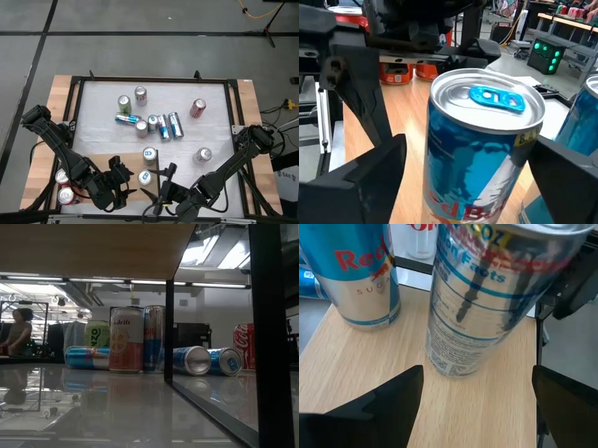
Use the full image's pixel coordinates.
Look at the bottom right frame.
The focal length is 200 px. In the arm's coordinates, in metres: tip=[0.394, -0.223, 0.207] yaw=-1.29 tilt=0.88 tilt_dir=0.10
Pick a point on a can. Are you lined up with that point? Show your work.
Can: pixel (488, 304)
Spot straight below the gripper: (455, 398)
Error right in the picture ≈ -0.005 m, after correcting for the viewing angle (in raw pixels, the point is right of the landing spot)
Error up in the picture ≈ 0.015 m
Picture right, in the arm's axes = (cos(yaw), sin(yaw)) = (cos(-1.29), sin(-1.29)) = (0.277, -0.961)
Picture up, in the arm's axes = (-sin(yaw), cos(yaw)) = (0.961, 0.277)
Move = error right × picture right + error up × picture up = -0.005 × (0.277, -0.961) + 0.015 × (0.961, 0.277) = (0.013, 0.009) m
Goal = tip + move = (0.394, -0.223) + (0.013, 0.009) = (0.407, -0.214) m
Distance to move = √(0.013² + 0.009²) = 0.016 m
Lined up (within 0.02 m)? 0.016 < 0.02, so yes
